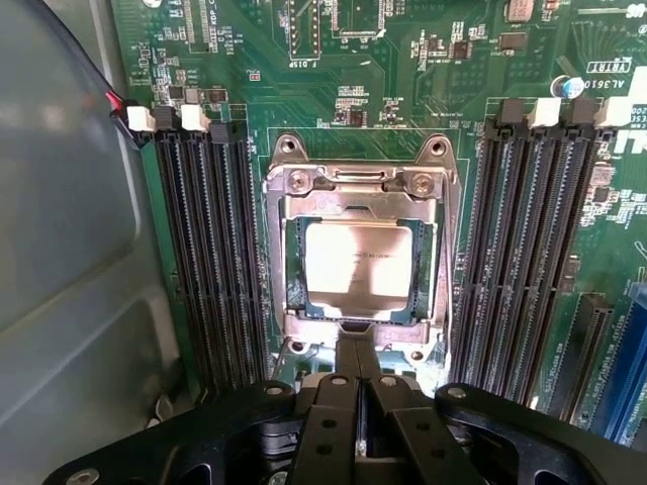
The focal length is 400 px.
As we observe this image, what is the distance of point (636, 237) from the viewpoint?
15.0cm

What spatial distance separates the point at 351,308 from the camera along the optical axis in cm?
17.1

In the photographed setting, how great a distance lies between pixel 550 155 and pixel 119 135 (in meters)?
0.161

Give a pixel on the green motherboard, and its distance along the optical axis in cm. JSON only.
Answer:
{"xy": [333, 92], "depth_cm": 14.4}

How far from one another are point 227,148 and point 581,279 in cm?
15.1

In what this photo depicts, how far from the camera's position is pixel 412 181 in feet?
0.481

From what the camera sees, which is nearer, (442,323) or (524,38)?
(524,38)

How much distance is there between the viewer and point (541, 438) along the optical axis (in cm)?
8.3

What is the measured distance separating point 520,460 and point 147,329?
0.161 metres

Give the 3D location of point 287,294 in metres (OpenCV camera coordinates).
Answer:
(-0.016, 0.021, 0.178)

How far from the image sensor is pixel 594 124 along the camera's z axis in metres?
0.124

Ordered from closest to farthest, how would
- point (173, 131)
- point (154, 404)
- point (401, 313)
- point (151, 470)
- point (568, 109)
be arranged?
1. point (151, 470)
2. point (568, 109)
3. point (173, 131)
4. point (401, 313)
5. point (154, 404)

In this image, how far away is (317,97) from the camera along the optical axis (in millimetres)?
146

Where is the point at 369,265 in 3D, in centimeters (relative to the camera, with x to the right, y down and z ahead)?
(1.9, 0.7, 16.1)

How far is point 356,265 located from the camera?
162 mm

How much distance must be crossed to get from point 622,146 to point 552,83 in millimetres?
34

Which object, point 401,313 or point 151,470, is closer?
point 151,470

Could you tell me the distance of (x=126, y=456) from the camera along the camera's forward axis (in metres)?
0.077
